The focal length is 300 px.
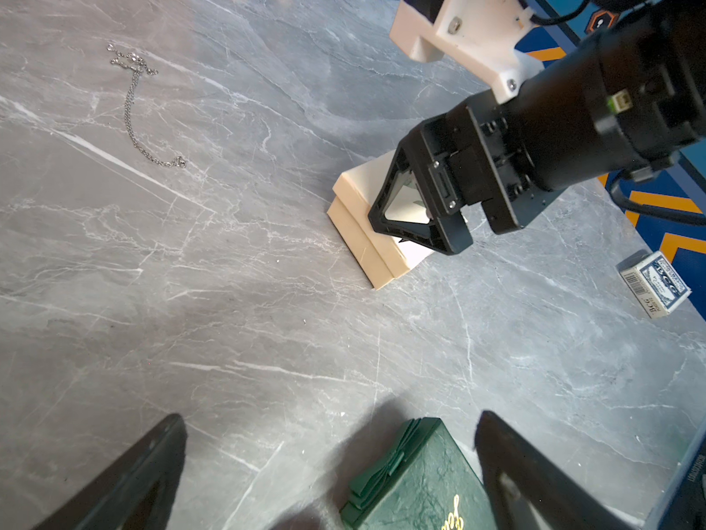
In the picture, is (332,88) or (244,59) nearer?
(244,59)

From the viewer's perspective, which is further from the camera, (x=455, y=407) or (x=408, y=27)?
(x=455, y=407)

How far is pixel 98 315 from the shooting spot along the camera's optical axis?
184mm

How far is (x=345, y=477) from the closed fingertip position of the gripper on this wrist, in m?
0.14

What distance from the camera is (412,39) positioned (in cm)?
17.9

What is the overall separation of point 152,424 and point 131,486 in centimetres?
13.8

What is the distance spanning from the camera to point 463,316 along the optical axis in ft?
0.99

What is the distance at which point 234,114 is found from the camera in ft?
0.95

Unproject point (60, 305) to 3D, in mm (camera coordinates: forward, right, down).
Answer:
(178, -188, 24)

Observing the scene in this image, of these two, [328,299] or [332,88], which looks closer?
[328,299]

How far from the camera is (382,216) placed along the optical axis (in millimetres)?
220

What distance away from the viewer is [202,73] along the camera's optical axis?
0.29 m

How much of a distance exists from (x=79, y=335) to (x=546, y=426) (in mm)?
383

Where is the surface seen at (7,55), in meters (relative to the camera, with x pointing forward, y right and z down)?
(0.222, -0.286, -0.162)

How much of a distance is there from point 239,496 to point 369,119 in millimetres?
366

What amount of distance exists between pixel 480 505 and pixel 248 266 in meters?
0.23

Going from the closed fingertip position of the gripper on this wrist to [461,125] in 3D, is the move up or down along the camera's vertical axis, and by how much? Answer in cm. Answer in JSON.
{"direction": "up", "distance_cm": 11.3}

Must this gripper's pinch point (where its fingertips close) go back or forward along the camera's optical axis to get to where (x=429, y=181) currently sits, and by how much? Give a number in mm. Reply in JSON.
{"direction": "forward", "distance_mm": 63}

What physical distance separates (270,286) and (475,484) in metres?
0.19

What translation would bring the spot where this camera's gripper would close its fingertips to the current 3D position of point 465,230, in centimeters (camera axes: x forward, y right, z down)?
(8.1, 7.1, -6.8)

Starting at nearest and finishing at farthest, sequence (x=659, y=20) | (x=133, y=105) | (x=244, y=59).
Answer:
(x=659, y=20)
(x=133, y=105)
(x=244, y=59)

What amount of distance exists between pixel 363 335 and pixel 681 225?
61.6cm

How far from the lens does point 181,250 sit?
220mm

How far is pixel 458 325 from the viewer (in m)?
0.30

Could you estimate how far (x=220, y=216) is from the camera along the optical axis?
0.24m

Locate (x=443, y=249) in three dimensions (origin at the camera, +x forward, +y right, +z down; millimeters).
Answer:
(173, 51, -8)

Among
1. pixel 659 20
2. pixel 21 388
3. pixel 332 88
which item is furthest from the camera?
pixel 332 88
